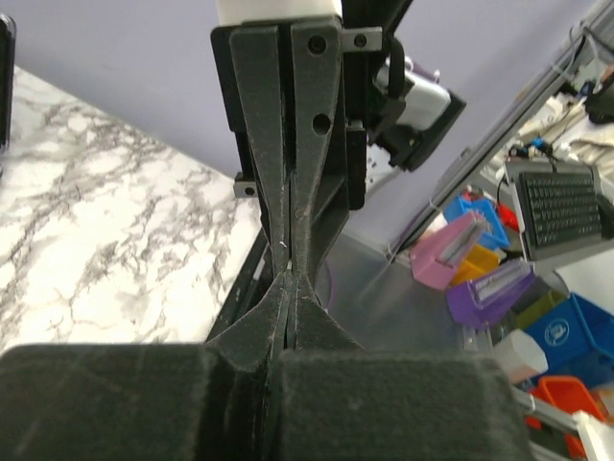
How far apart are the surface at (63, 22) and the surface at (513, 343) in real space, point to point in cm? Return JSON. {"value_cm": 212.0}
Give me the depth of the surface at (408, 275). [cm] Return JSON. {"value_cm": 94.0}
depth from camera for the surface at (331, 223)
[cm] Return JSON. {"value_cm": 20.5}
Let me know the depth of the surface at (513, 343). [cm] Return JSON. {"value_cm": 186.2}
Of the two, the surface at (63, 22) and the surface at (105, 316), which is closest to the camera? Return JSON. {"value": "surface at (105, 316)"}
